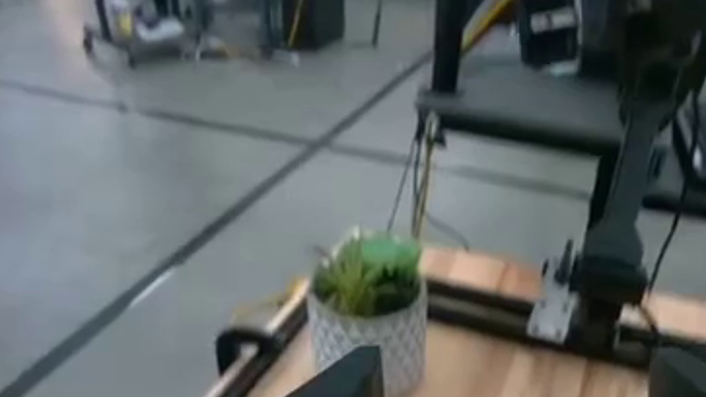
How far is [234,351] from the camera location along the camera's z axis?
37.41 inches

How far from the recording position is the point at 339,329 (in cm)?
77.4

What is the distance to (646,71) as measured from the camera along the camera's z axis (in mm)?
493

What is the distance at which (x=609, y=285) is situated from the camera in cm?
73.8

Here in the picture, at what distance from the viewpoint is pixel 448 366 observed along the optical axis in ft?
3.046

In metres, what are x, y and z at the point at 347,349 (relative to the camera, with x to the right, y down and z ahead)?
(-0.006, 0.188, 0.784)

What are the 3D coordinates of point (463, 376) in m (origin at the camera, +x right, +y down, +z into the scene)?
(0.165, 0.265, 0.908)

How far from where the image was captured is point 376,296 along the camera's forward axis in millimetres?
819

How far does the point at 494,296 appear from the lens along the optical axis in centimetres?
103.9

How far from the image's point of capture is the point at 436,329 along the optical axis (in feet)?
3.355

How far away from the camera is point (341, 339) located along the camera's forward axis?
780 millimetres

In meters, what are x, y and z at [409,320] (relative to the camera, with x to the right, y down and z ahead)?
(0.071, 0.152, 0.780)

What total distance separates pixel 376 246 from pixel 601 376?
0.405 meters
